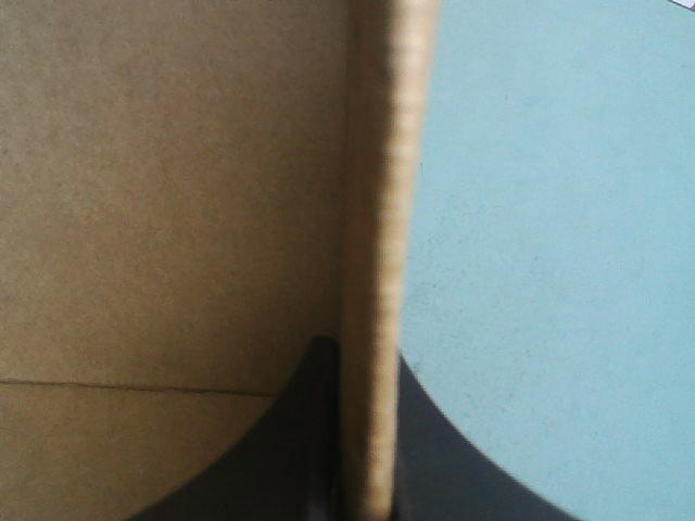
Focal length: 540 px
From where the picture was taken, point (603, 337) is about 0.387 meters away.
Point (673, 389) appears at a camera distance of 0.388 meters.
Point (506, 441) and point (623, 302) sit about 0.134 meters from each other.
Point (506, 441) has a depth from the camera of 0.364 meters.
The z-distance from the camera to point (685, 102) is 0.433 meters.
